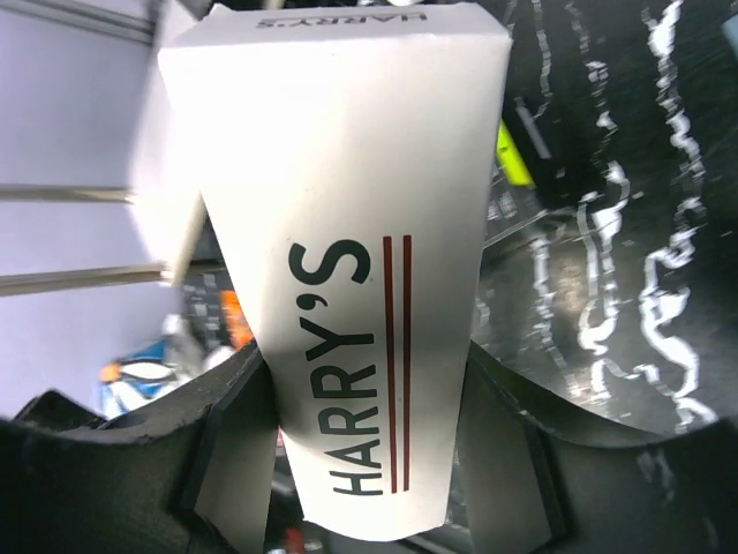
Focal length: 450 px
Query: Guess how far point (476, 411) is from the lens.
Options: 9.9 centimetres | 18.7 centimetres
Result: 9.9 centimetres
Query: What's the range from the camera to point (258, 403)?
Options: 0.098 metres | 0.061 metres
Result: 0.098 metres
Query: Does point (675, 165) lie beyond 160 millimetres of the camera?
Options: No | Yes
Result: Yes
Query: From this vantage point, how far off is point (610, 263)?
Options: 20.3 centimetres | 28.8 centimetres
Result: 28.8 centimetres
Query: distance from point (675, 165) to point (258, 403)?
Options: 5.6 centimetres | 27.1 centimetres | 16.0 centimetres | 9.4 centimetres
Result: 27.1 centimetres
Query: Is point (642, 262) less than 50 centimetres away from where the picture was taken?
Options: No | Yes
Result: Yes
